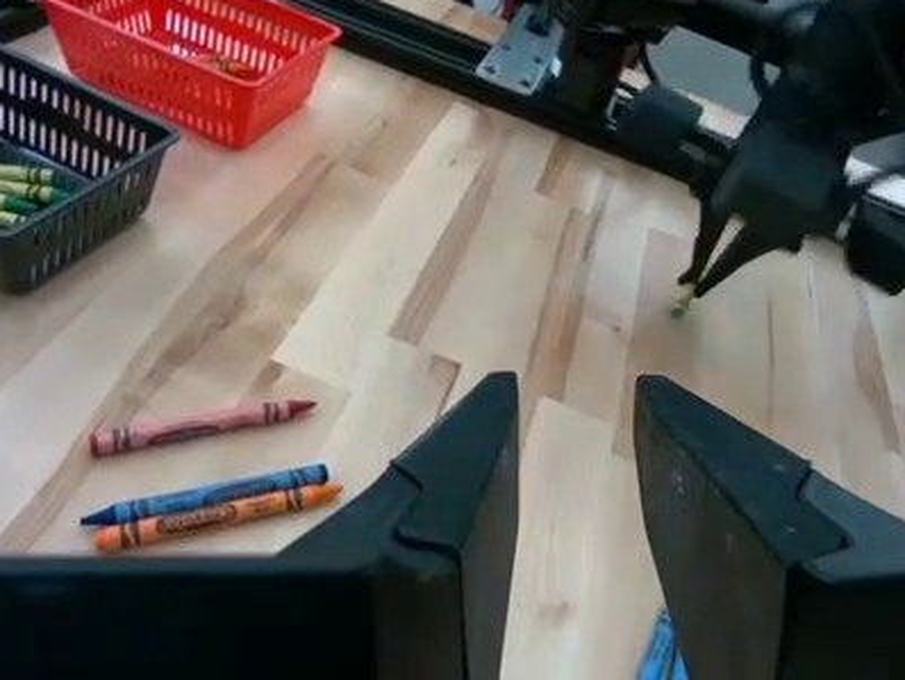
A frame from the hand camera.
In a 180-degree rotated copy of this photo, is the gripper to the left of the red crayon at (146, 433)?
A. yes
B. no
Answer: A
Turning the image 90 degrees counterclockwise, in which half would the red crayon at (146, 433) land, bottom or top?
A. top
B. bottom
Answer: B
Poking the orange crayon at (167, 528) so it moves toward the image's vertical centre line: right or left side?
A. right
B. left
Answer: B
Looking at this photo directly, which side of the picture is the blue crayon at (308, 476) on, left or right?
A. left
B. right
Answer: A
Looking from the camera, where would a wedge on the blue crayon at (308, 476) stop it from drifting sideways into the orange crayon at (167, 528), right or left?
A. right
B. left
Answer: B
